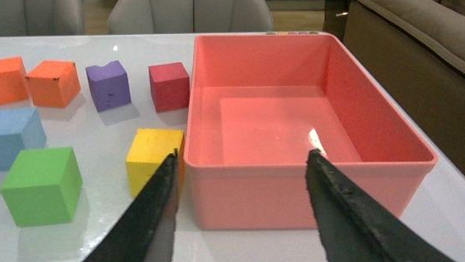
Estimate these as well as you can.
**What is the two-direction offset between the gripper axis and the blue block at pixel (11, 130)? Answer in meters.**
left by 0.255; down by 0.203

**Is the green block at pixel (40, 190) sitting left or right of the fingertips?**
left

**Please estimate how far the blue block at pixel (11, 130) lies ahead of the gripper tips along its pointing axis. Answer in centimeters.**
27.1

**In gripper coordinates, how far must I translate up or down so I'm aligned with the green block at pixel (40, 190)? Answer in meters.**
down by 0.210

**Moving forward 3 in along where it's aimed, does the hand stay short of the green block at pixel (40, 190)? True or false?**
True.

